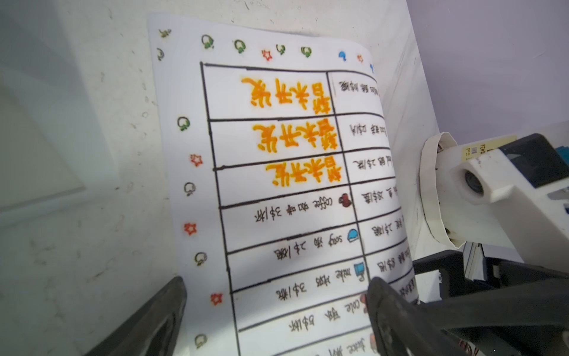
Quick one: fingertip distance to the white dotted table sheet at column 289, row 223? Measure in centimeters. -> approx 3.9cm
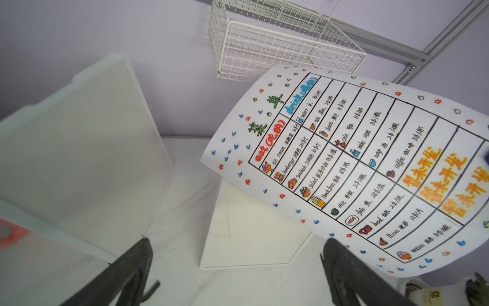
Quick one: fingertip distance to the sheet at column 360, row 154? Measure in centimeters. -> approx 15.8cm
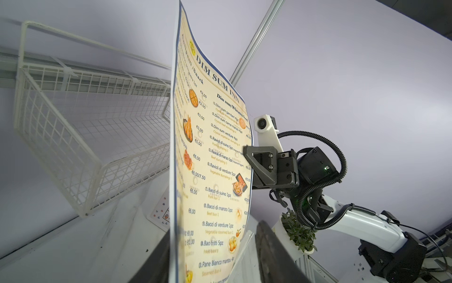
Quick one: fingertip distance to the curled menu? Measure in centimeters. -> approx 10.6cm
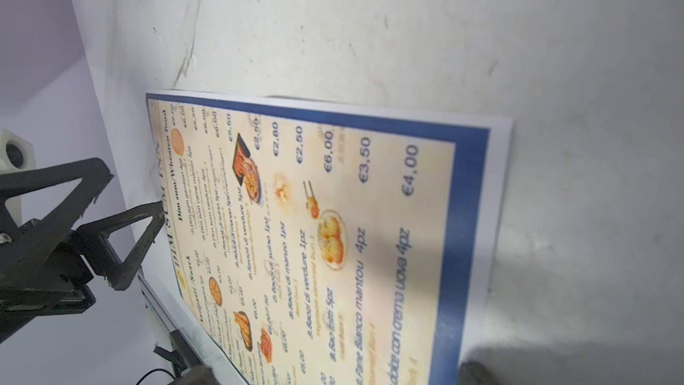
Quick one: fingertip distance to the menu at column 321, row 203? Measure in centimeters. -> approx 6.0cm
